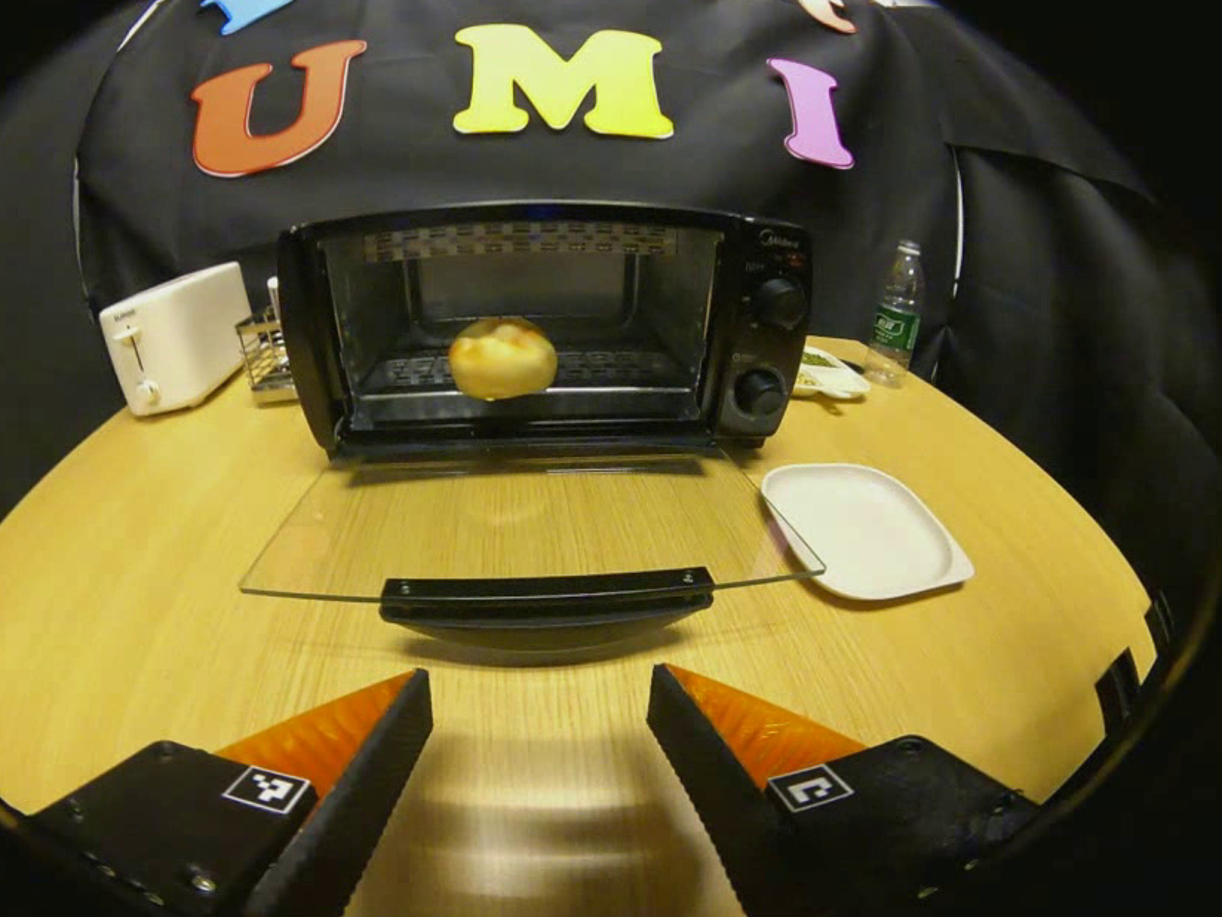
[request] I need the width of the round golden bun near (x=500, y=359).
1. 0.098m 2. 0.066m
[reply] 2. 0.066m
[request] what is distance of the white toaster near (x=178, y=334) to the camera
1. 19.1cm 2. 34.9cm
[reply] 2. 34.9cm
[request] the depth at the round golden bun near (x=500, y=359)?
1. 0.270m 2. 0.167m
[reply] 1. 0.270m
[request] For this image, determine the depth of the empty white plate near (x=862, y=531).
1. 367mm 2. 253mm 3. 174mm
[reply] 2. 253mm
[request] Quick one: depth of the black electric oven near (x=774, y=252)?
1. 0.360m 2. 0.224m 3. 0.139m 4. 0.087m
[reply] 2. 0.224m
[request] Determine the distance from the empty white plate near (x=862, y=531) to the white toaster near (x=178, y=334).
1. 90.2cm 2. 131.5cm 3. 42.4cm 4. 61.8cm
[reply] 4. 61.8cm
